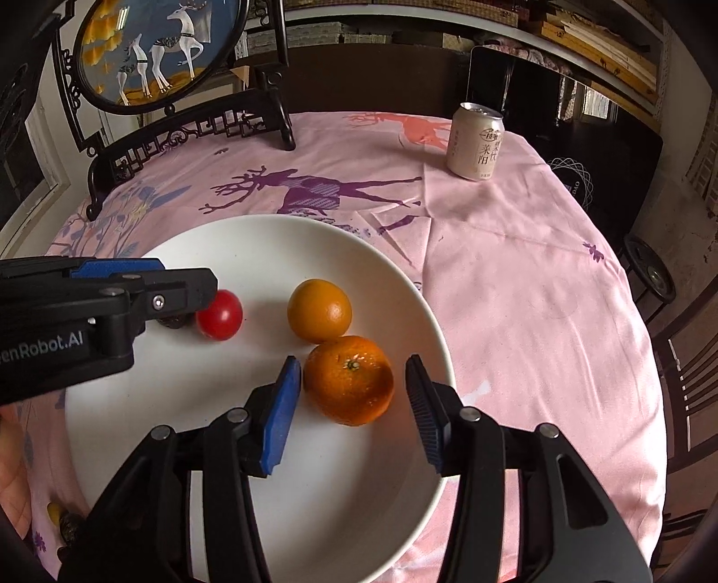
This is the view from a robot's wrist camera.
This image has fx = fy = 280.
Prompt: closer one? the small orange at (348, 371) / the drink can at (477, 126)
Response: That's the small orange.

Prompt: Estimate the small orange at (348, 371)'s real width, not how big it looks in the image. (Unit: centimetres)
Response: About 4.1 centimetres, judging by the image.

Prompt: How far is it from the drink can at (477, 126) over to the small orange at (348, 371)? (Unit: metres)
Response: ~0.286 metres

